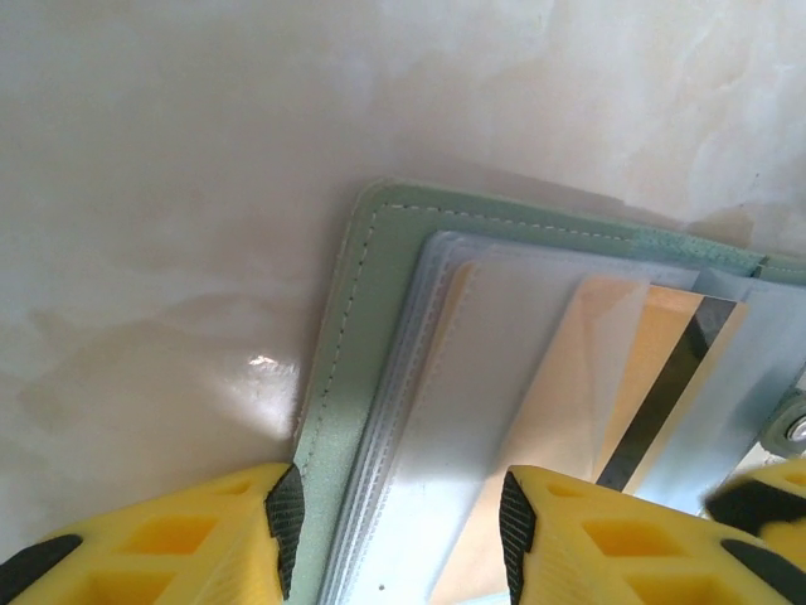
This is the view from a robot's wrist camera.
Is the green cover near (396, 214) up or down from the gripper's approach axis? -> The gripper should go up.
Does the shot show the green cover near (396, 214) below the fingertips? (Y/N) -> N.
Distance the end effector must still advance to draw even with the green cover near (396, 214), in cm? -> 0.6 cm ahead.
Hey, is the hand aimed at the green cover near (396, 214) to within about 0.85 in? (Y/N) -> N
